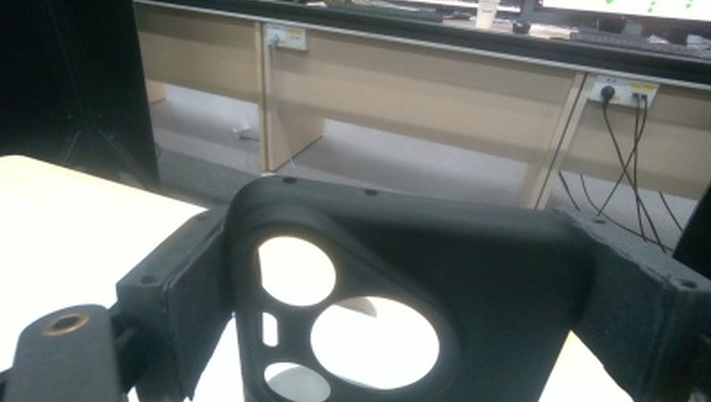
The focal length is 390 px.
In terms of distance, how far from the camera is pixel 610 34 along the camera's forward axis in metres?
1.379

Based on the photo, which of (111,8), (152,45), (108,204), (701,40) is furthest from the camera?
(152,45)

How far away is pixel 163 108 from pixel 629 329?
271.5 cm

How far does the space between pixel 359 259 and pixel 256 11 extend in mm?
1117

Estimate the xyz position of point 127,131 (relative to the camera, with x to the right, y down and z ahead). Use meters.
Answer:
(-0.799, -0.245, 1.358)

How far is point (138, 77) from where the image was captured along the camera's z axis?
4.065ft

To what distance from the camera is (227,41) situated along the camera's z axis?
62.13 inches

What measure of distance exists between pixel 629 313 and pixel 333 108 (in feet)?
5.171

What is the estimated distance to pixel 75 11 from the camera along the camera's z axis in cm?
118.4

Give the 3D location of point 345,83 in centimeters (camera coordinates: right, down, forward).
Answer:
(-3.8, -46.1, 151.6)

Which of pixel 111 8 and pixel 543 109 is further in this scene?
pixel 543 109

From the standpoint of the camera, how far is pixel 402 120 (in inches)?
60.06

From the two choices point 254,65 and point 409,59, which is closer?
point 409,59

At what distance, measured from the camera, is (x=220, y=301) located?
0.286ft

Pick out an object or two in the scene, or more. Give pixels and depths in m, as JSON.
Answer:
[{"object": "black phone case", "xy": [408, 297], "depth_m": 0.083}]

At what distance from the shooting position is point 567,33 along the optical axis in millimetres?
1344

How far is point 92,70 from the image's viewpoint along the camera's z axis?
4.177ft

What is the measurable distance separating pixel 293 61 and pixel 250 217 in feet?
5.166
